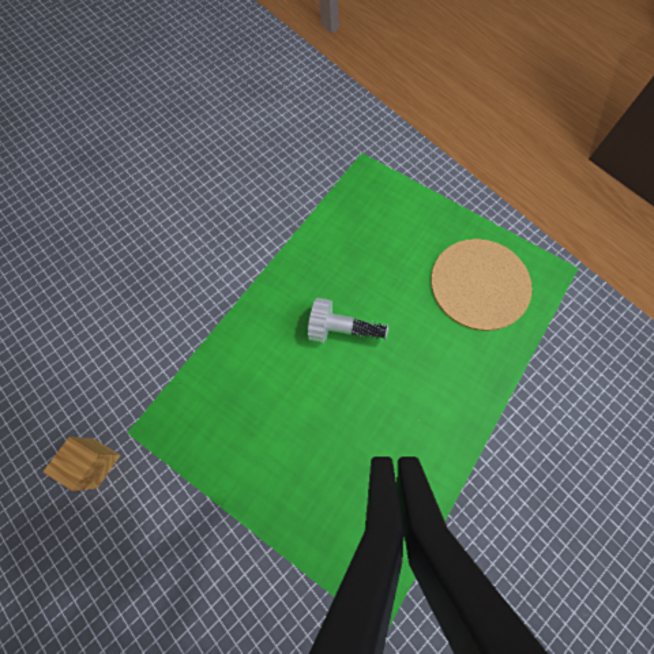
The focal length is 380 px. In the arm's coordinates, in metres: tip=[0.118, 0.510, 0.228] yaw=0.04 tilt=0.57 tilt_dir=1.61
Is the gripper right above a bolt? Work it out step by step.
Bolt: at (338, 323)
Spot straight below the gripper: (367, 462)
Offset right in the picture: about -0.025 m
Offset up in the picture: about 0.113 m
Picture right, in the arm's axes = (cos(yaw), sin(yaw)) = (cos(0.04), sin(0.04)) = (0.999, 0.040)
Picture up, in the arm's axes = (-sin(yaw), cos(yaw)) = (-0.040, 0.999)
Move = offset right * picture right + offset up * picture up = -0.025 * (0.999, 0.040) + 0.113 * (-0.040, 0.999) = (-0.029, 0.112) m
New position = tip + move = (0.118, 0.510) + (-0.029, 0.112) = (0.089, 0.622) m
Length of the move = sqrt((-0.029)^2 + 0.112^2) = 0.116 m
Lined up (within 0.02 m)? 0.116 >= 0.02, so no
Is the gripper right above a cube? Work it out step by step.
Cube: at (82, 463)
Spot straight below the gripper: (367, 462)
Offset right in the picture: about -0.216 m
Offset up in the picture: about -0.002 m
Picture right, in the arm's axes = (cos(yaw), sin(yaw)) = (cos(0.04), sin(0.04)) = (0.999, 0.040)
Picture up, in the arm's axes = (-sin(yaw), cos(yaw)) = (-0.040, 0.999)
Move = offset right * picture right + offset up * picture up = -0.216 * (0.999, 0.040) + (-0.002) * (-0.040, 0.999) = (-0.216, -0.011) m
New position = tip + move = (0.118, 0.510) + (-0.216, -0.011) = (-0.098, 0.499) m
Length of the move = sqrt((-0.216)^2 + (-0.011)^2) = 0.216 m
Lined up (within 0.02 m)? 0.216 >= 0.02, so no
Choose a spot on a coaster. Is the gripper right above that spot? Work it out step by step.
Coaster: at (481, 285)
Spot straight below the gripper: (367, 462)
Offset right in the picture: about 0.111 m
Offset up in the picture: about 0.162 m
Picture right, in the arm's axes = (cos(yaw), sin(yaw)) = (cos(0.04), sin(0.04)) = (0.999, 0.040)
Picture up, in the arm's axes = (-sin(yaw), cos(yaw)) = (-0.040, 0.999)
Move = offset right * picture right + offset up * picture up = 0.111 * (0.999, 0.040) + 0.162 * (-0.040, 0.999) = (0.104, 0.166) m
New position = tip + move = (0.118, 0.510) + (0.104, 0.166) = (0.222, 0.676) m
Length of the move = sqrt(0.104^2 + 0.166^2) = 0.196 m
Lined up (within 0.02 m)? 0.196 >= 0.02, so no
